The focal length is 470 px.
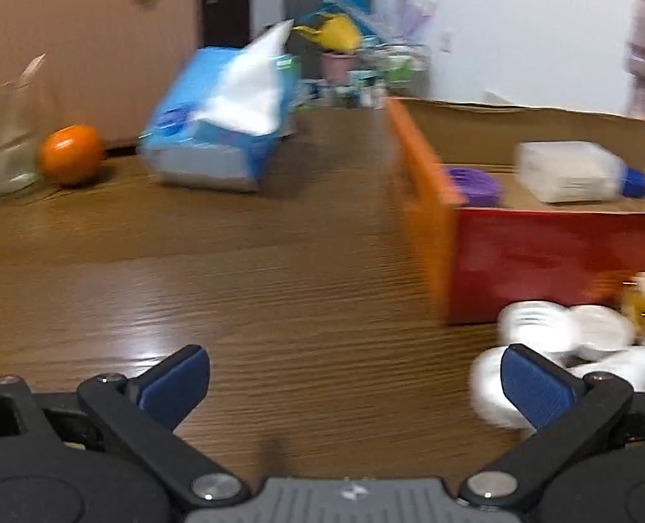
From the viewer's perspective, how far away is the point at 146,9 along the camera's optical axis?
404 mm

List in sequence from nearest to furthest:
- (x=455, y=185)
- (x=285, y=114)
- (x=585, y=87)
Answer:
(x=455, y=185) → (x=285, y=114) → (x=585, y=87)

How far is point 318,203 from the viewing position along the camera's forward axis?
1.238ft

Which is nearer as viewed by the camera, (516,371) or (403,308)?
(516,371)

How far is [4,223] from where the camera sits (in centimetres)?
35.2

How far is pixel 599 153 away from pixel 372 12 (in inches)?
111.05

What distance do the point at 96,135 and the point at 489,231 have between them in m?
0.381

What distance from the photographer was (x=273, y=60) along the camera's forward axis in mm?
364

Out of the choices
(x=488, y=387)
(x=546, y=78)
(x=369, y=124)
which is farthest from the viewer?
(x=546, y=78)

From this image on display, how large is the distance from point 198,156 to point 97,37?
0.196m

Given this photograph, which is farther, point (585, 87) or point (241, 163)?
point (585, 87)

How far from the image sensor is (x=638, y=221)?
0.709 ft

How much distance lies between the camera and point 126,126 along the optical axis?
464 mm

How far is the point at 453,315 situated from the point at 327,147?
11.57 inches

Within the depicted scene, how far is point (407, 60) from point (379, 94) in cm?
22.0

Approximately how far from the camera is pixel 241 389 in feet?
0.701

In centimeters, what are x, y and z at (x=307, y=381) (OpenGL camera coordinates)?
(-0.8, -5.7, -21.9)

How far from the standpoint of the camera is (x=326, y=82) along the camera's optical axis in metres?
2.814

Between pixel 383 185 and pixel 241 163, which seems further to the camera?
pixel 383 185

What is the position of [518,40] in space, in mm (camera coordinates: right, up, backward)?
(627, 712, -1306)

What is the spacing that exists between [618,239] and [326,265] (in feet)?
0.583

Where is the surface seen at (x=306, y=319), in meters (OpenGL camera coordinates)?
(-0.009, -0.032, -0.257)

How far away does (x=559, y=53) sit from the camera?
3.665ft
